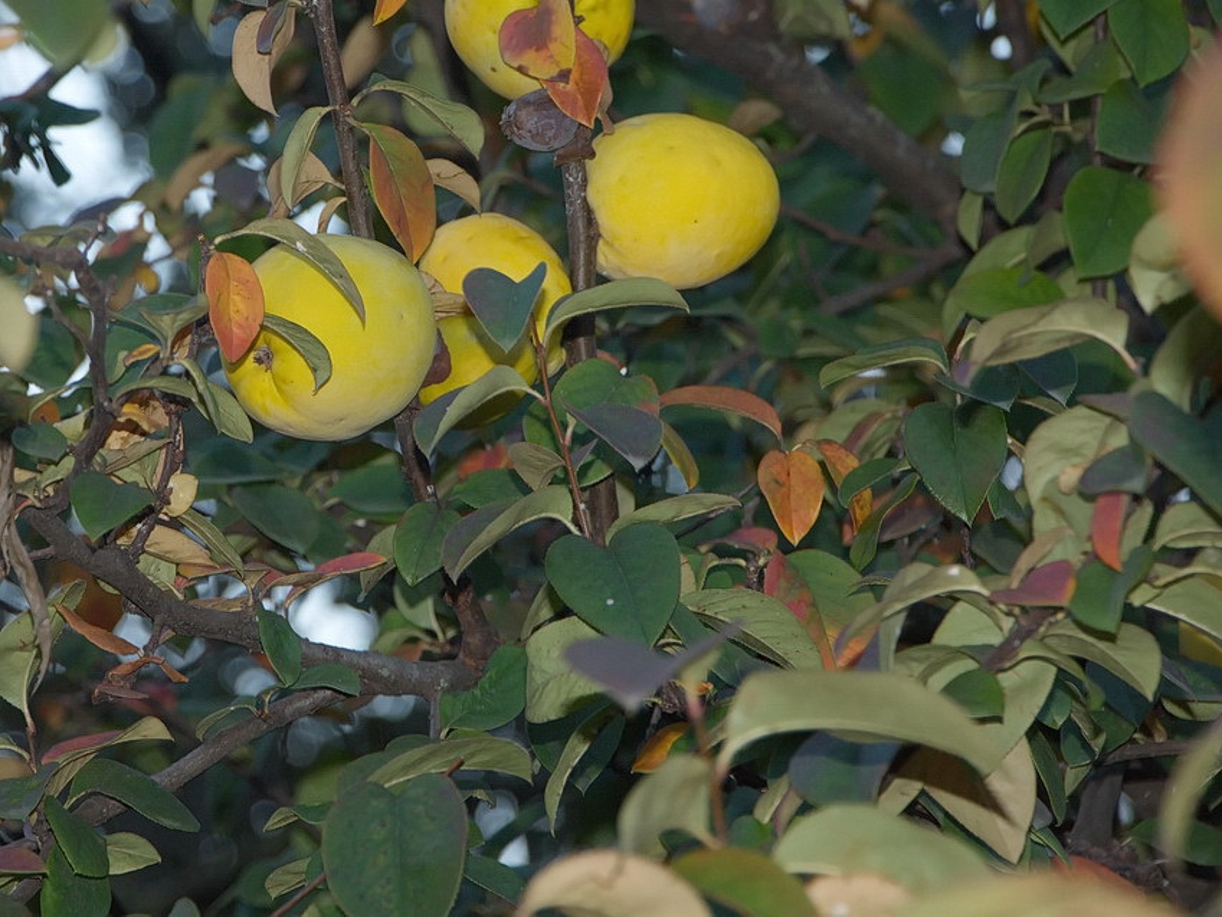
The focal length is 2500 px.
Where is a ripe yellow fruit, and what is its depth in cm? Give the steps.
Location: (344, 339)
Edges: (268, 425), (408, 261)
Span in pixels = sqrt((408 - 268)**2 + (425 - 261)**2) = 216 px
Real span ~ 7.9 cm
Depth = focal length * real span / span in pixels = 2500 * 7.9 / 216 = 91.4 cm
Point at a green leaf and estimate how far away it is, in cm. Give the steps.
Location: (857, 711)
Edges: (733, 700), (1008, 746)
Span in pixels = sqrt((1008 - 733)**2 + (746 - 700)**2) = 279 px
Real span ~ 7.0 cm
Depth = focal length * real span / span in pixels = 2500 * 7.0 / 279 = 62.7 cm
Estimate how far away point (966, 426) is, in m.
0.90
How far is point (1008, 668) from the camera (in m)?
0.79
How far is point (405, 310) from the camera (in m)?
0.90
